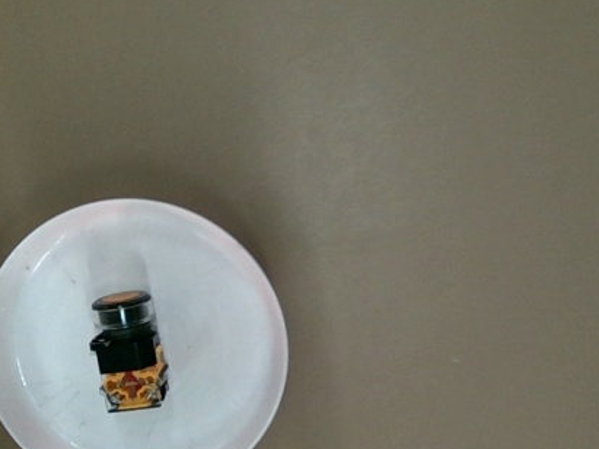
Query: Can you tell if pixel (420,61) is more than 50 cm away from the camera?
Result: No
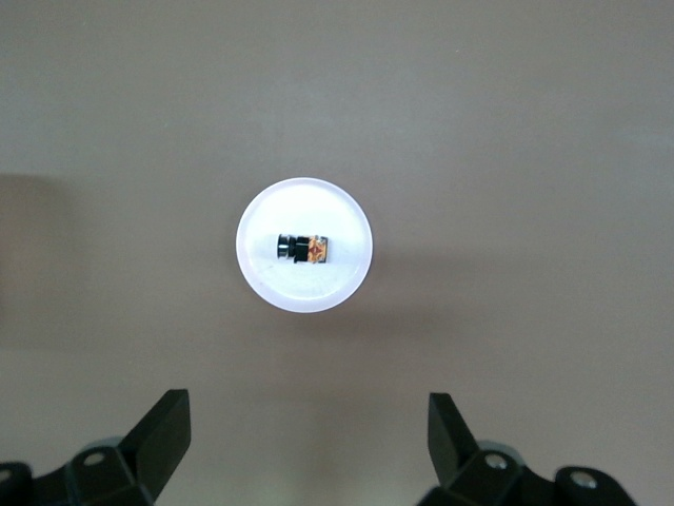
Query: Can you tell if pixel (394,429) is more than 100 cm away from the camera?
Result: No
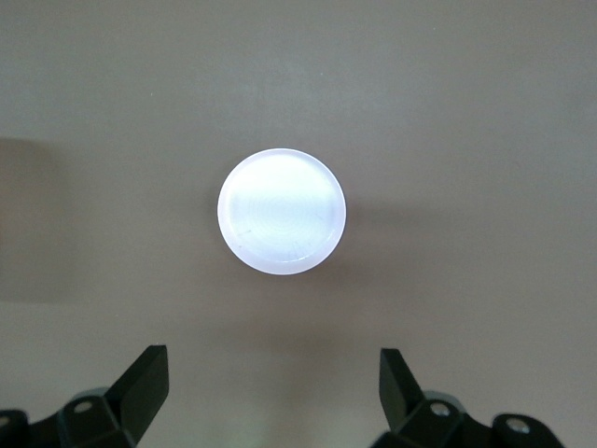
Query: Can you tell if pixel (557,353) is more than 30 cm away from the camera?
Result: Yes
